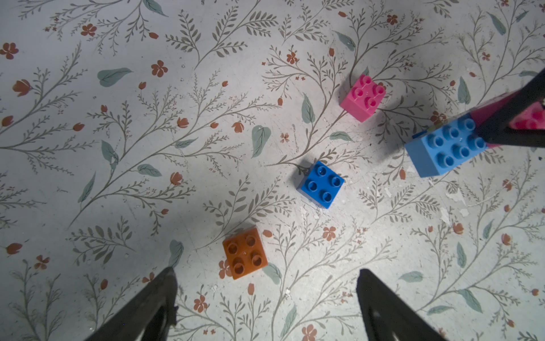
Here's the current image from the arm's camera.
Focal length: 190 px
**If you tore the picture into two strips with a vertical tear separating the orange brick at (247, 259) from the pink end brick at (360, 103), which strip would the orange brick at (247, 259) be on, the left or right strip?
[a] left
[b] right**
[a] left

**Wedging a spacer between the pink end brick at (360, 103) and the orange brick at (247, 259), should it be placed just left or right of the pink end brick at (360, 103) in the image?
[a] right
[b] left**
[b] left

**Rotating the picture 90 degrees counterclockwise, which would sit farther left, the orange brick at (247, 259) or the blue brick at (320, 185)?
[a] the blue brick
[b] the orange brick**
[a] the blue brick

